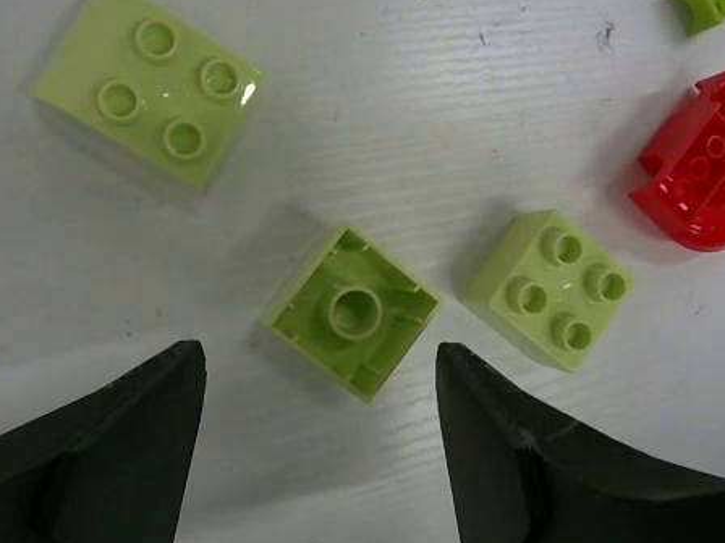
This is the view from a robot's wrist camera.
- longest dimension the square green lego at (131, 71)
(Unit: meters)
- Around 0.046 m
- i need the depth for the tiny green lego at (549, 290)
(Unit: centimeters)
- Around 16.3 cm
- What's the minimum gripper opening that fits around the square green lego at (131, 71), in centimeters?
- Around 3.1 cm
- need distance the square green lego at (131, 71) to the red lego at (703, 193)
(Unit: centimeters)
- Around 15.1 cm
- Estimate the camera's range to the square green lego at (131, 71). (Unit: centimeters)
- Around 14.0 cm
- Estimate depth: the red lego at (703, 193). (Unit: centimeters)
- Around 17.3 cm
